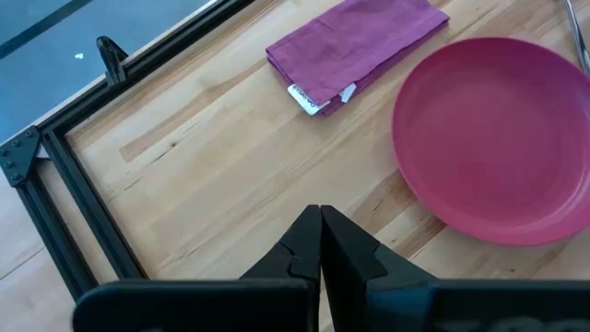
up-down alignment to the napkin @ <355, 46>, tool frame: up: 2.9 inches
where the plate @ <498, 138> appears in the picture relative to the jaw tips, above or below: above
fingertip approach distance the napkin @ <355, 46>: 13.5 inches
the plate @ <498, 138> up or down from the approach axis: down
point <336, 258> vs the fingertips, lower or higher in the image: lower
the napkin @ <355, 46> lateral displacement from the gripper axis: right: 2.7 inches
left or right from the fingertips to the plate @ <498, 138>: right
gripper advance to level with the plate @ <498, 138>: 10.3 inches
